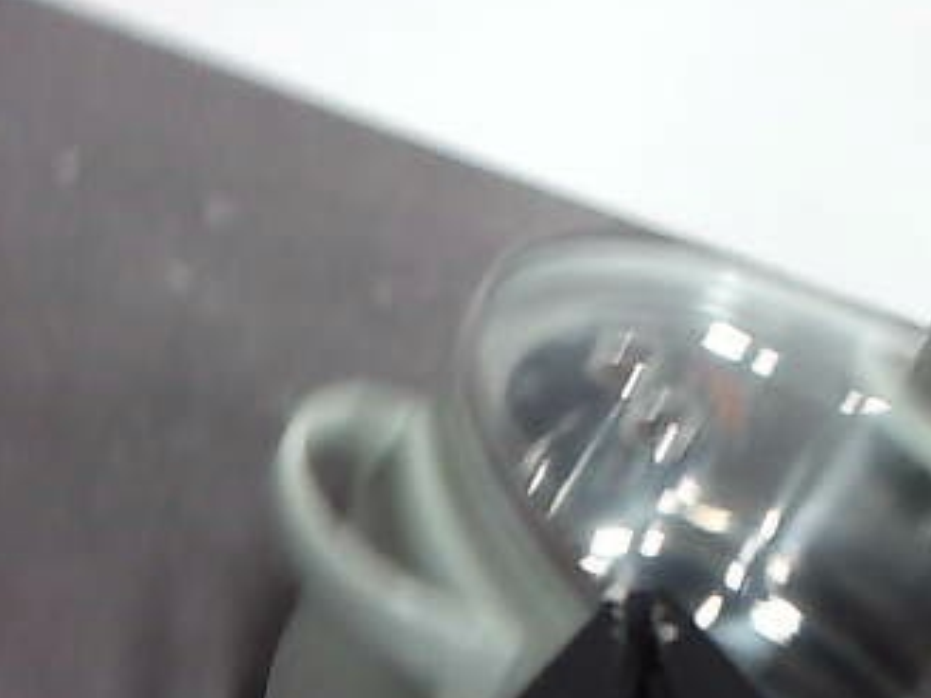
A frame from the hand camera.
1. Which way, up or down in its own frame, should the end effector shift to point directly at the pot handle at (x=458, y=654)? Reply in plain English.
For pointing at the pot handle at (x=458, y=654), the required vertical shift in the gripper's own frame is down.
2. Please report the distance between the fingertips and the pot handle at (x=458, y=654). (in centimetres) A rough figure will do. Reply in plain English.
The pot handle at (x=458, y=654) lies roughly 10 centimetres from the fingertips.
